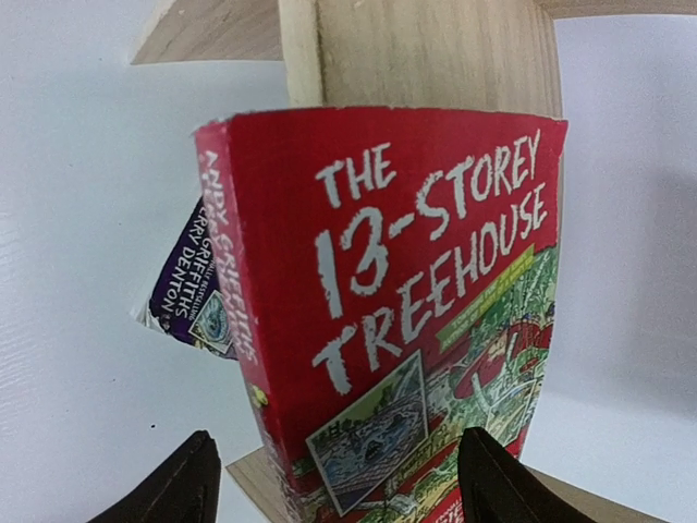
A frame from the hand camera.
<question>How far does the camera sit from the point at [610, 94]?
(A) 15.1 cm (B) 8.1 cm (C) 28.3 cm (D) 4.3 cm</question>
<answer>C</answer>
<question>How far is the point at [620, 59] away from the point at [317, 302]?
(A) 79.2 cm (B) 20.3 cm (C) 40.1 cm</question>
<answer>C</answer>
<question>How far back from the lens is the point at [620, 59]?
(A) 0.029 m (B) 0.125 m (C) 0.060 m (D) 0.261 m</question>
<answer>D</answer>
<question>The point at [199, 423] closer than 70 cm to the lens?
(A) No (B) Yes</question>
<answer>B</answer>
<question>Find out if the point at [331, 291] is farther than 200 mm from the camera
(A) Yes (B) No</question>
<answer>B</answer>
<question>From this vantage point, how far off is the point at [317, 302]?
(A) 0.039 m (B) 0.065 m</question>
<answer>B</answer>
